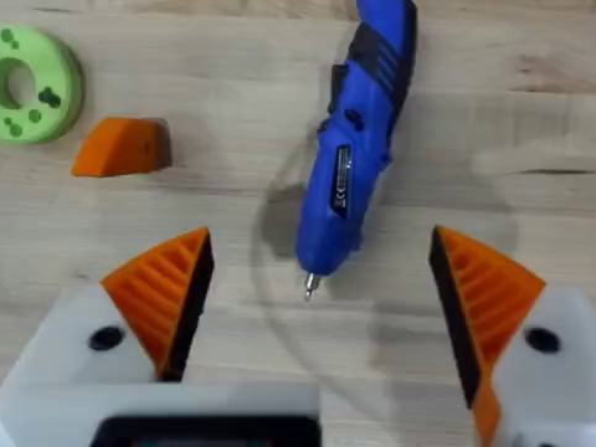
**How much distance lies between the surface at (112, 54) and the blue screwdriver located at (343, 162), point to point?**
0.201 m.

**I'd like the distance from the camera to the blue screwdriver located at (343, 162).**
0.310 m.

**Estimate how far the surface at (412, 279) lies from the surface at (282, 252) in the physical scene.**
0.107 m.

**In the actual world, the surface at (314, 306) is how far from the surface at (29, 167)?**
0.258 m.

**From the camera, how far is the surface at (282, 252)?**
0.367 m.

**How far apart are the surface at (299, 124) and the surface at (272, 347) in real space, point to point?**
0.183 m.

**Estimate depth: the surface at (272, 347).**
0.381 m.

